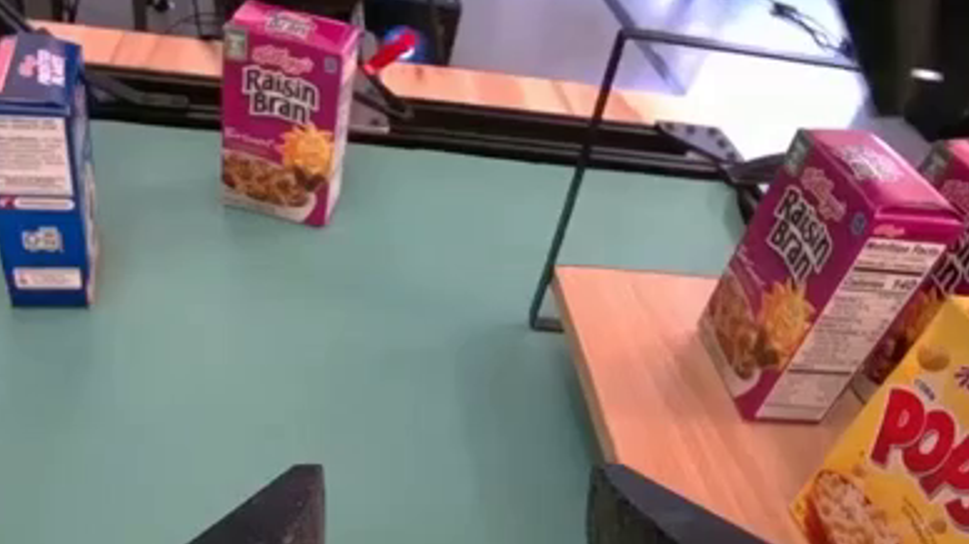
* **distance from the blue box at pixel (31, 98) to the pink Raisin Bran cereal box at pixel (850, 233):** 363 mm
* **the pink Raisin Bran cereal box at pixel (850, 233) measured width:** 78 mm
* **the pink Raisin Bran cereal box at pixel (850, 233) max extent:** 128 mm
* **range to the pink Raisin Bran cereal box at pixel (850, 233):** 331 mm
